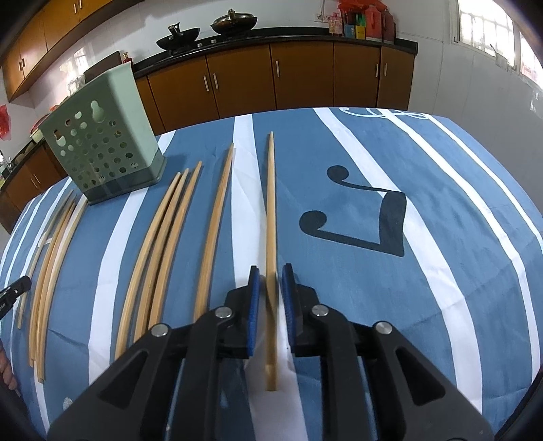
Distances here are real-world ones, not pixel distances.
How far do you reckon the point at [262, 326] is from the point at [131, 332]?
Approximately 9.5cm.
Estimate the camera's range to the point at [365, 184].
Approximately 18.1cm.
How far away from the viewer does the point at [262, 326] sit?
Approximately 11.0cm.
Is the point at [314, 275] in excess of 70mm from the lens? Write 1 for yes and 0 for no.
1
